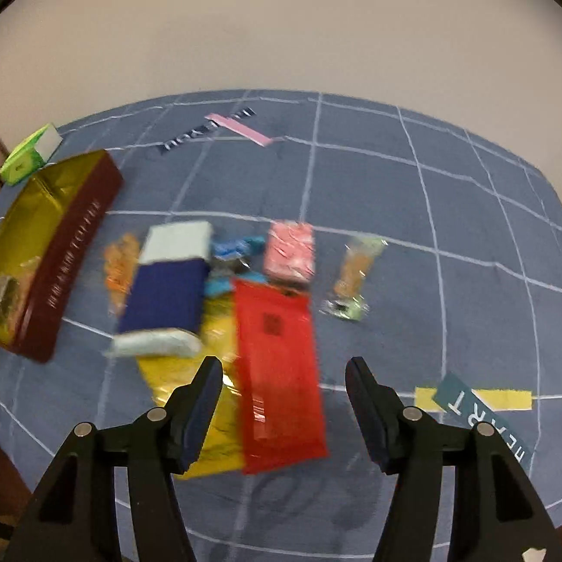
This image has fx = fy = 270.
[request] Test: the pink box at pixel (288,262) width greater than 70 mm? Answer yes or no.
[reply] No
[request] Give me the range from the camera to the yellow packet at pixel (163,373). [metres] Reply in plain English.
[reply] The yellow packet at pixel (163,373) appears at a camera distance of 0.142 m.
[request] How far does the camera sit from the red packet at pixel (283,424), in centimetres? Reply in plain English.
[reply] The camera sees the red packet at pixel (283,424) at a depth of 13.0 cm.
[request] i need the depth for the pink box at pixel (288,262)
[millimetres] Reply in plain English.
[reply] The camera is separated from the pink box at pixel (288,262) by 181 mm.
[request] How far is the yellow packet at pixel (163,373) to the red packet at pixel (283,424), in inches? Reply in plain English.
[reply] Taking depth into account, the yellow packet at pixel (163,373) and the red packet at pixel (283,424) are 3.0 in apart.
